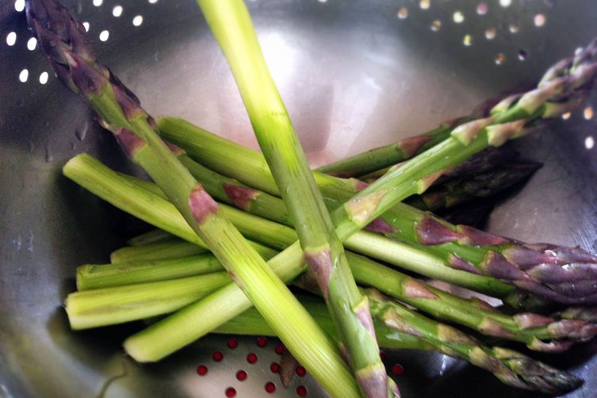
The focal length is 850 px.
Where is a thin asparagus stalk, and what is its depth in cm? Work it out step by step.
Position in the image: (234, 302)
Edge pixels: (139, 346), (589, 70)
Apparent size = √((589 − 139)² + (346 − 70)²) = 528 px
Physical size ≈ 17.0 cm
Depth = focal length × physical size ÷ apparent size = 850 × 17.0 ÷ 528 = 27.4 cm
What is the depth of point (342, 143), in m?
0.346
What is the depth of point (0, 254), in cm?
27.6
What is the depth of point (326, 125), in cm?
34.8
